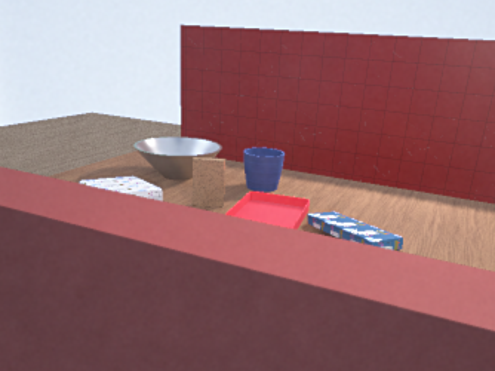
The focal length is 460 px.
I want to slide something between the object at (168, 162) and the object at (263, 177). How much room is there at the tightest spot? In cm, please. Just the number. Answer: 5.6
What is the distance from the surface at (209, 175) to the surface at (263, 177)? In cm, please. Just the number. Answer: 13.8
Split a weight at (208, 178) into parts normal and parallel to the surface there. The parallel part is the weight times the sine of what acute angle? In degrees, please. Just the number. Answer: 90
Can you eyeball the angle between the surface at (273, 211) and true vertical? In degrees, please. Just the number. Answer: 90
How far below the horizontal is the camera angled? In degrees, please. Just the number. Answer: 17
